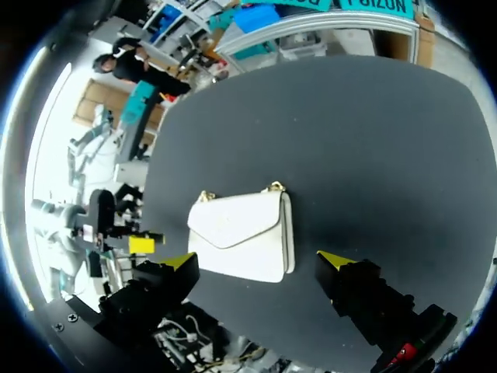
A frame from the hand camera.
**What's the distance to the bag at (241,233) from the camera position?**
24.2 cm.

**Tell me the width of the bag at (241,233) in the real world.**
13.3 cm.

